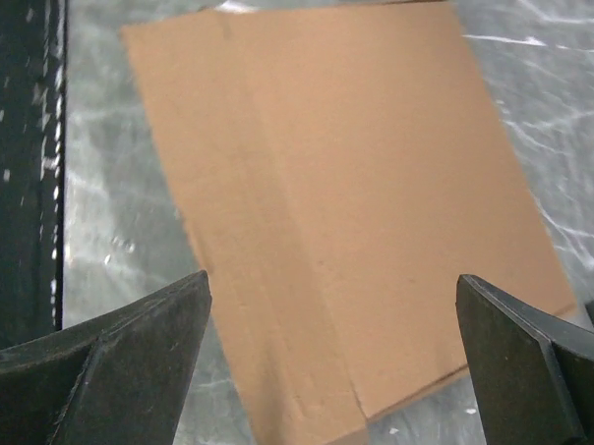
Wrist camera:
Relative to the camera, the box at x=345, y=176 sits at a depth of 263 mm.
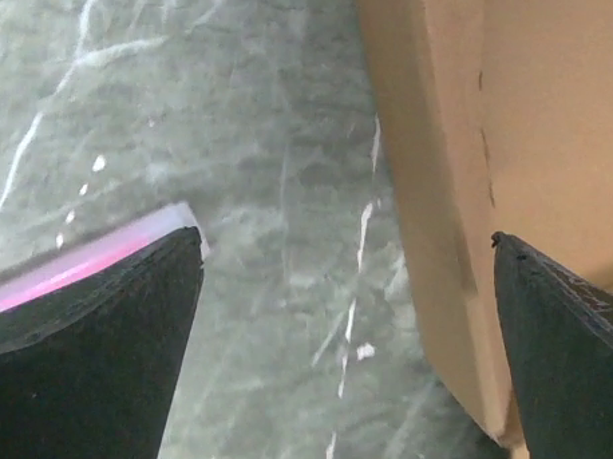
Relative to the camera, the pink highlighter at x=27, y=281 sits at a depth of 187 mm.
